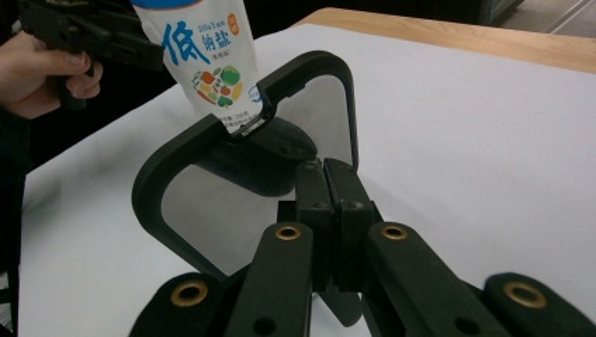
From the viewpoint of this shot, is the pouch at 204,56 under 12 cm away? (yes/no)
No

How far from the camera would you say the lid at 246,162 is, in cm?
Roughly 11.3 cm

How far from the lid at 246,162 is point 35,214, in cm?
Roughly 38.7 cm

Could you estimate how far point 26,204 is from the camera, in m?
Roughly 0.381 m

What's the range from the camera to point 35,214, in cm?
Roughly 36.1 cm

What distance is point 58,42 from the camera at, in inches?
Roughly 10.3 in

